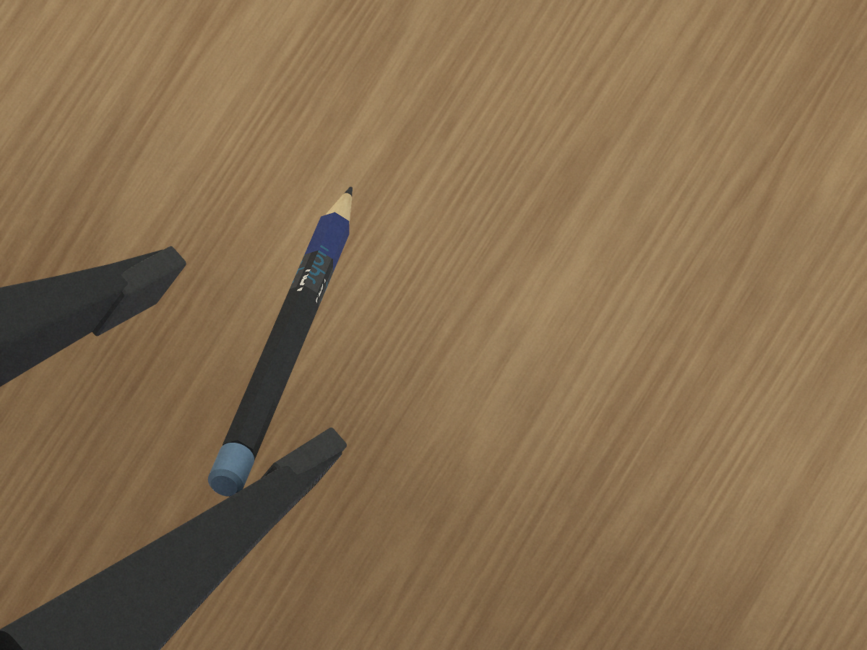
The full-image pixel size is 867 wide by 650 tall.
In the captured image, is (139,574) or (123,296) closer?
(139,574)

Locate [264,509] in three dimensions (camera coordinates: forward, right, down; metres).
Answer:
(0.731, -0.035, 0.038)

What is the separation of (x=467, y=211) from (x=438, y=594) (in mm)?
214

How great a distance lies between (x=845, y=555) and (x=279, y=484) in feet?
3.842

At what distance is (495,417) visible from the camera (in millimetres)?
1901

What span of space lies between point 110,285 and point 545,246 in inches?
46.75

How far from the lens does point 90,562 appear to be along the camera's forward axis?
1.879 metres

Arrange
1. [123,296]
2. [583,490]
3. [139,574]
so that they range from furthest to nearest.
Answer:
1. [583,490]
2. [123,296]
3. [139,574]

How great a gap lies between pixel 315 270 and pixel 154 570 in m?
0.115

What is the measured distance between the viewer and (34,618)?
0.669 meters

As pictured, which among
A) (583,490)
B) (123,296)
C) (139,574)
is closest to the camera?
(139,574)

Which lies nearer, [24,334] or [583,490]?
[24,334]

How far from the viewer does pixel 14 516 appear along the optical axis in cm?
188.6

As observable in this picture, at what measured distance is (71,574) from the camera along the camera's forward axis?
6.158 ft

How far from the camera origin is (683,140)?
194.6cm

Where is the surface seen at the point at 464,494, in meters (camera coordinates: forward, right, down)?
(1.889, 0.016, 0.090)

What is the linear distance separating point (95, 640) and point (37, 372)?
48.95 inches

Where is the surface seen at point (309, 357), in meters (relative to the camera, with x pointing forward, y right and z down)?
(1.911, -0.067, 0.018)

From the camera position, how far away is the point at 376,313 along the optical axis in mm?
1918

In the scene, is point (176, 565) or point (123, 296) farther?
point (123, 296)

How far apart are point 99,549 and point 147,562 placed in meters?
1.190

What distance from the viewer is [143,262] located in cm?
75.9

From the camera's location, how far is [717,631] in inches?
73.54
